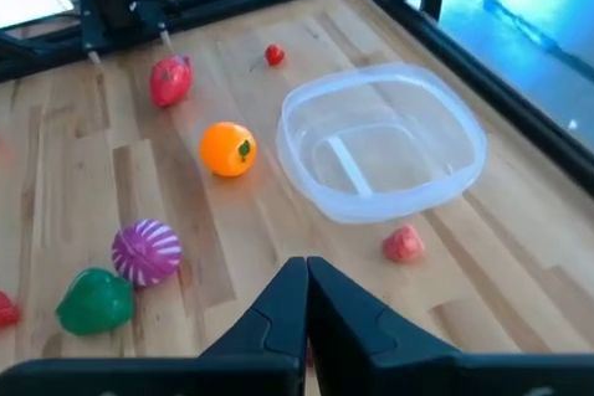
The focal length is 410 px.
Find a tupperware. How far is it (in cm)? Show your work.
Pixel: (383, 140)
Edge pixels: (283, 163), (477, 120)
Span in pixels = √((477 - 283)² + (163 - 120)²) = 199 px
Actual span ≈ 18.9 cm
Depth = focal length × actual span / span in pixels = 410 × 18.9 / 199 = 38.9 cm
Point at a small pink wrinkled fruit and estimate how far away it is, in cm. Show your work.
Pixel: (403, 246)
Edge pixels: (385, 255), (419, 237)
Span in pixels = √((419 - 385)² + (255 - 237)²) = 38 px
Actual span ≈ 3.1 cm
Depth = focal length × actual span / span in pixels = 410 × 3.1 / 38 = 33.4 cm
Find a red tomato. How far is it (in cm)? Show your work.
Pixel: (170, 73)
Edge pixels: (166, 58), (175, 102)
Span in pixels = √((175 - 166)² + (102 - 58)²) = 45 px
Actual span ≈ 5.3 cm
Depth = focal length × actual span / span in pixels = 410 × 5.3 / 45 = 48.3 cm
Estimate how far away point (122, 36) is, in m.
0.581
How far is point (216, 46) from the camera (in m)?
0.569
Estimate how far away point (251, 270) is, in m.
0.346
